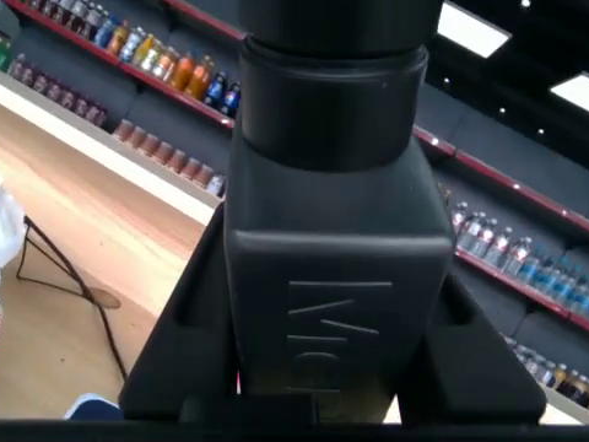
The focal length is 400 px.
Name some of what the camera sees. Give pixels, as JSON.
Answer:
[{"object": "black bottle", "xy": [231, 100]}]

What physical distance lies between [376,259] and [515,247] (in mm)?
2275

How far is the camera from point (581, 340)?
6.699ft

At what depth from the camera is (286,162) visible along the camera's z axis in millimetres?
69

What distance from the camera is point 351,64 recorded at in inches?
2.35

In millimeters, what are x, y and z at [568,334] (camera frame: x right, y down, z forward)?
(1370, 568, 2045)

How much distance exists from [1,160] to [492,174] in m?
2.00

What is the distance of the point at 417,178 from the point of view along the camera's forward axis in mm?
71

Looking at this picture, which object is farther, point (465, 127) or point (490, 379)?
point (465, 127)

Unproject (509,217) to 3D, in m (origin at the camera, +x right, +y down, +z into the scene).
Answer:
(1.110, -0.016, 2.106)

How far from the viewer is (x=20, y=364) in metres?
0.33

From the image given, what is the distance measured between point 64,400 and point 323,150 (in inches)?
14.12

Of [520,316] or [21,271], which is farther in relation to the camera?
[520,316]

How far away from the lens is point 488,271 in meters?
1.98

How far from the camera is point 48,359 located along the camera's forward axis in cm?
35.2

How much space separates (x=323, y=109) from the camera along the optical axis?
0.06 metres

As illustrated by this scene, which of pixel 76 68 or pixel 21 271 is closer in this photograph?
pixel 21 271

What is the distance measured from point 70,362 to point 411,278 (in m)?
0.40
